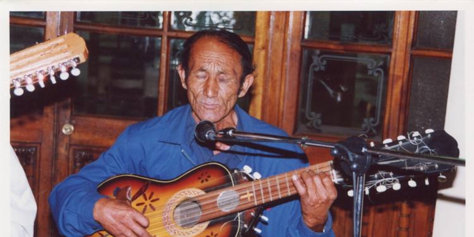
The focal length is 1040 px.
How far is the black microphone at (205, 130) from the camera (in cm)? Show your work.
Edges: (194, 131), (217, 131)
Real size across the view ≈ 5.2 cm
Apparent size = 217 − 194 = 23 px
Depth = focal length × real size / apparent size = 1040 × 5.2 / 23 = 235.1 cm
